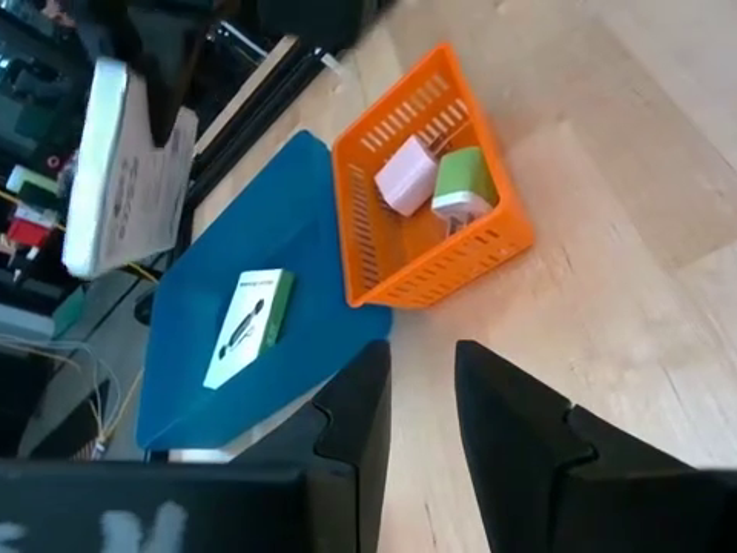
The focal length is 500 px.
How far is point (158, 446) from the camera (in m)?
0.415
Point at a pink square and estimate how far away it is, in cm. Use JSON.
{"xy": [404, 175], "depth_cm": 34.9}
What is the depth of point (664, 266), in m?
0.230
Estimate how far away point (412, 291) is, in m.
0.298
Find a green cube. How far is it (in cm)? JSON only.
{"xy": [467, 185], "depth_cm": 29.4}
